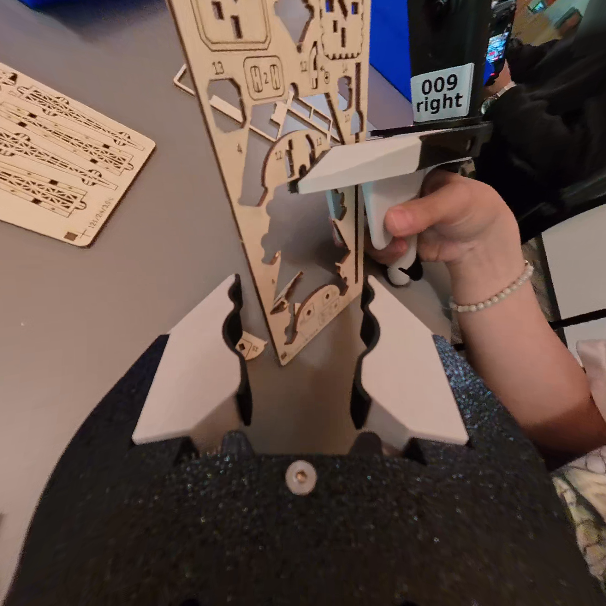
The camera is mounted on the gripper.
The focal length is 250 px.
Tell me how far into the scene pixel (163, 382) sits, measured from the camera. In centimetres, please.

7.3 centimetres, roughly.

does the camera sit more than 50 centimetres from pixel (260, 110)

nope

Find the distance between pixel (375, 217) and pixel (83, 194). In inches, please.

6.3 inches

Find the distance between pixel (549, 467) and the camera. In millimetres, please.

It's 259 millimetres away.

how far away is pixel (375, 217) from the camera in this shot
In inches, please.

5.6 inches or so.

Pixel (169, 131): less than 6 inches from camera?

nope

